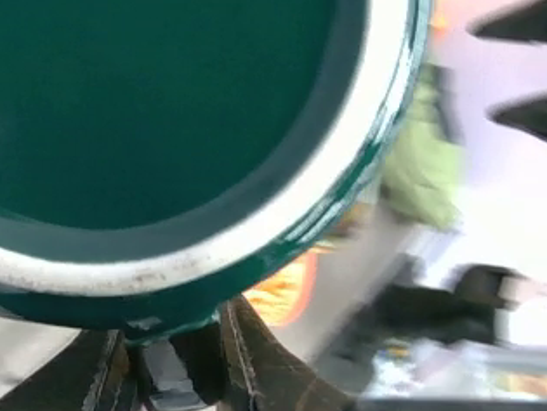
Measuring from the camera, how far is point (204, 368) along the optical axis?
0.392 feet

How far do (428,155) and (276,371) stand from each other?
835mm

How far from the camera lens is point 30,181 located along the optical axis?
10.4 centimetres

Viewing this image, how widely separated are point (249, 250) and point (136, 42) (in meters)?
0.037

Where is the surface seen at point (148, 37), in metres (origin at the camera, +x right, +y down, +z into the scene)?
(-0.020, -0.026, 0.105)

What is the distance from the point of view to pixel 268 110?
108 mm

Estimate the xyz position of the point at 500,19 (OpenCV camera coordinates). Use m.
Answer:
(0.170, -0.140, 0.538)

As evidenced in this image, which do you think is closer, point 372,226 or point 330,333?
point 330,333

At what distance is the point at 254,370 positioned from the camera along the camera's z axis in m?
0.096

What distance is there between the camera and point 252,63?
0.351 feet

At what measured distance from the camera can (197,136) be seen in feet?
0.351

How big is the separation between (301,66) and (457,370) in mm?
1005

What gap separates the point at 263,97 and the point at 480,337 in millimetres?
713

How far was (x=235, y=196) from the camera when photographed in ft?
0.350

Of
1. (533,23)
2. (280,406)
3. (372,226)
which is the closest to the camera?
(280,406)

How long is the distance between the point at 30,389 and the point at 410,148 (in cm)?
81.8

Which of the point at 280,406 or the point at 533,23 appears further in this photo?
the point at 533,23

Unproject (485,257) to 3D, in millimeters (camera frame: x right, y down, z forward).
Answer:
(329, 82, 1113)

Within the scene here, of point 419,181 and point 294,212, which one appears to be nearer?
point 294,212

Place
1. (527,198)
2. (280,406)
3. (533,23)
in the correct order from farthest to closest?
1. (527,198)
2. (533,23)
3. (280,406)

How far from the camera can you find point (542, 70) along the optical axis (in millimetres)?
969

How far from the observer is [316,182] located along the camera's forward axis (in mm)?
104
